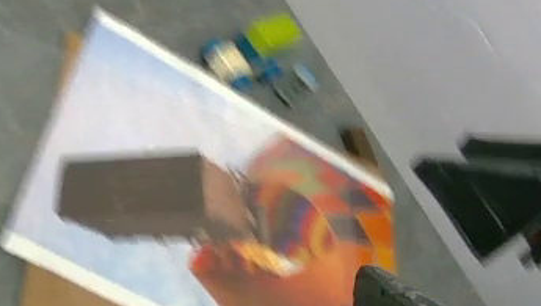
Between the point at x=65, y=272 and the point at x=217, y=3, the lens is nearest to the point at x=65, y=272.
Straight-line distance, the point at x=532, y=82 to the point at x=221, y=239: 43 cm.
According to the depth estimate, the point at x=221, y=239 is 61 cm from the camera.
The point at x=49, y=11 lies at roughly 63 cm from the camera.
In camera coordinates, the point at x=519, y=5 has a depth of 82 cm.
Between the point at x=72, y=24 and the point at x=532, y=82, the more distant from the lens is the point at x=532, y=82.
